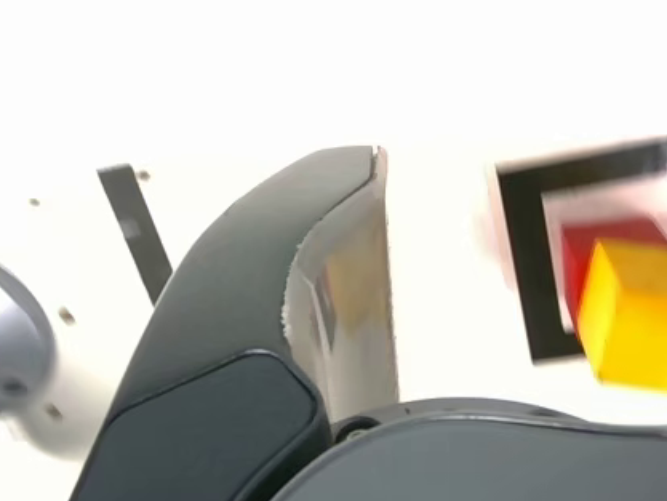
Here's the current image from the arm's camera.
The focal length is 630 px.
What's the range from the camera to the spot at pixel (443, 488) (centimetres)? 5.6
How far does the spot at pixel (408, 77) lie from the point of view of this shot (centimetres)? 26.9
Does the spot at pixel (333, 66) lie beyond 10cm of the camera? Yes
